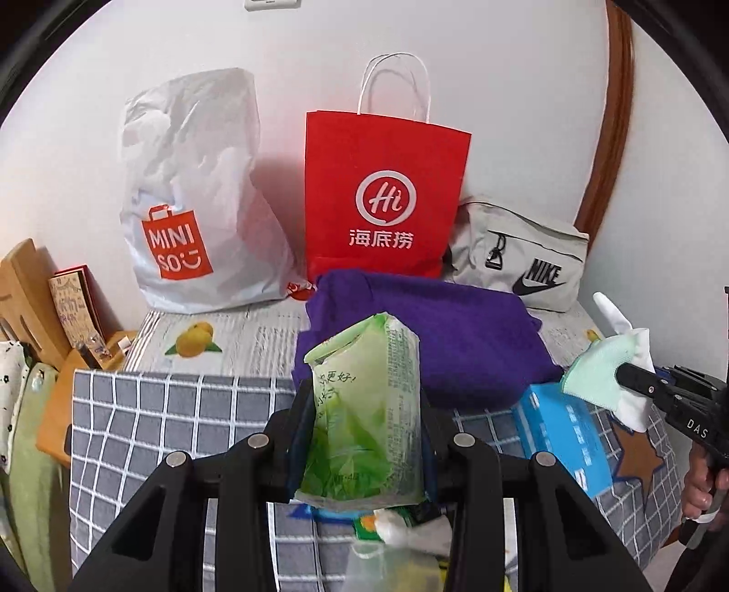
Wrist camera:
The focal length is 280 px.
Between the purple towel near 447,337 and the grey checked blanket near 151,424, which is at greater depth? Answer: the purple towel
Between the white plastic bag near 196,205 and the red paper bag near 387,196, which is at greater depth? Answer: the red paper bag
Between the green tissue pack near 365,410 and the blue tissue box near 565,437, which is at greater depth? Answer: the blue tissue box
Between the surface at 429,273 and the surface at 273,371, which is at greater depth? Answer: the surface at 429,273
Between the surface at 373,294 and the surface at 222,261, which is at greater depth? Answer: the surface at 373,294
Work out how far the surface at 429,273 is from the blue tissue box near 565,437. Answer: about 33.3cm
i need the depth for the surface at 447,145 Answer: about 31.8cm
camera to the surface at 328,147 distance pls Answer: about 31.4cm
